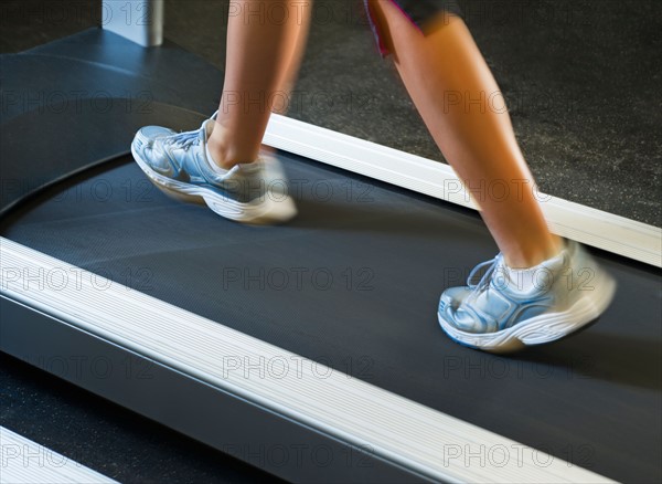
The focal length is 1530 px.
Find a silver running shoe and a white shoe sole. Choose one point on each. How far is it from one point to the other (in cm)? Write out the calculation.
Silver running shoe: at (529, 305), depth ≈ 208.4 cm
White shoe sole: at (540, 324), depth ≈ 207.8 cm
Difference in the image plane ≈ 2.9 cm
Depth difference = 208.4 − 207.8 = 0.6 cm
Total distance = √(difference in the image plane² + depth difference²) = √(2.9² + 0.6²) = 3.0 cm
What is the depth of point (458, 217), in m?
2.42
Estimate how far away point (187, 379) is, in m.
1.99
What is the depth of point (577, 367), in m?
2.08
